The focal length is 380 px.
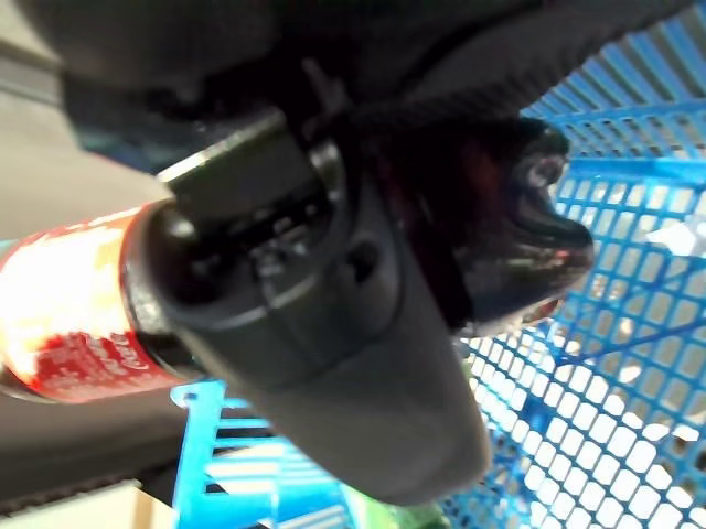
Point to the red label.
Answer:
(67, 313)

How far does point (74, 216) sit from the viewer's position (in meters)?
0.604
